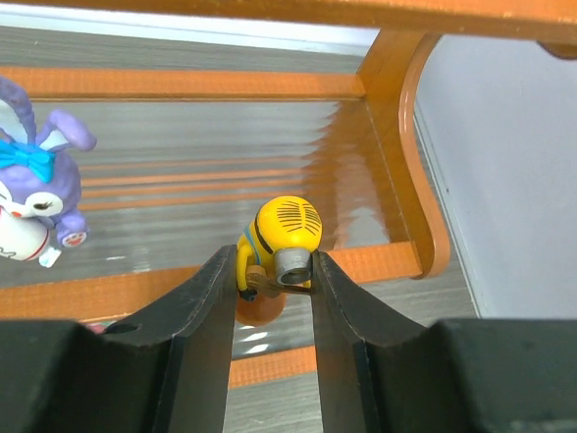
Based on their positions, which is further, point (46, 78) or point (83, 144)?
point (46, 78)

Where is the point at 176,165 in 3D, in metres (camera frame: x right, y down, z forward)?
(-0.068, -0.031, 0.229)

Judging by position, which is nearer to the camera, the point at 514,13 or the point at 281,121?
the point at 514,13

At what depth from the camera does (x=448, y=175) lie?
47.1cm

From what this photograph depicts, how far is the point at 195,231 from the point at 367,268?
9.9cm

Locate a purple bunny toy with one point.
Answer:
(23, 198)

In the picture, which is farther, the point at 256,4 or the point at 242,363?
the point at 242,363

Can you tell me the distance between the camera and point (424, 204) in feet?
0.71

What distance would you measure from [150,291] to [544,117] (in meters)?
0.38

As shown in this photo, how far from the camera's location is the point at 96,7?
77 millimetres

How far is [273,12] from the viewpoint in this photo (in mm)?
87

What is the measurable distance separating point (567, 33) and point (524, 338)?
0.396 feet

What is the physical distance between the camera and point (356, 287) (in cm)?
10.3

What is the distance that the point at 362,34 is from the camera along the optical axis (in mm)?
512

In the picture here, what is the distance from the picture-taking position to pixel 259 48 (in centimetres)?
48.3

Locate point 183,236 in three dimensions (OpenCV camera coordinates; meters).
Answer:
(-0.059, 0.011, 0.216)

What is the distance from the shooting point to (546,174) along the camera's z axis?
0.36 meters

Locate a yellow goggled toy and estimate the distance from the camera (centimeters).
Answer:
[284,233], 13.5 centimeters

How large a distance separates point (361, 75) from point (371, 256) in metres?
0.13
